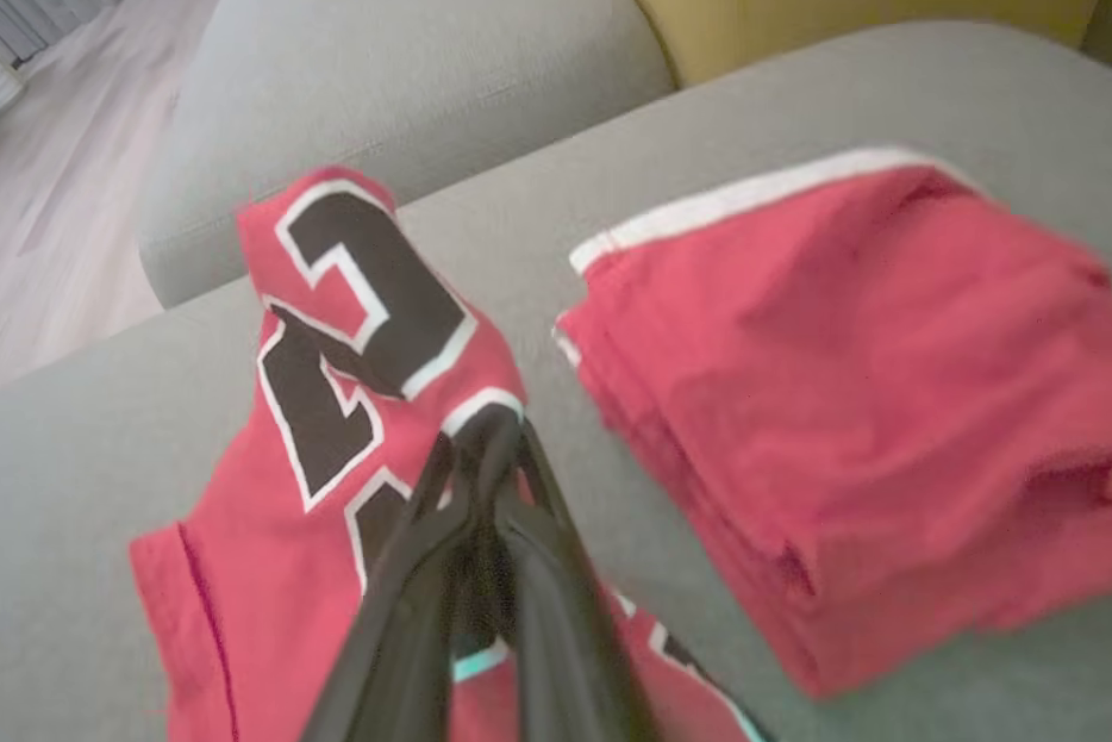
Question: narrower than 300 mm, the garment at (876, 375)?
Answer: yes

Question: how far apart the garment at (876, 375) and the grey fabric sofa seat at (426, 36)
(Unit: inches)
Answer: about 20 in

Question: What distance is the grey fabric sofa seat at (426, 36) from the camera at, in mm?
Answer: about 546 mm

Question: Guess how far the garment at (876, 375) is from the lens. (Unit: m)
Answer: about 0.18 m

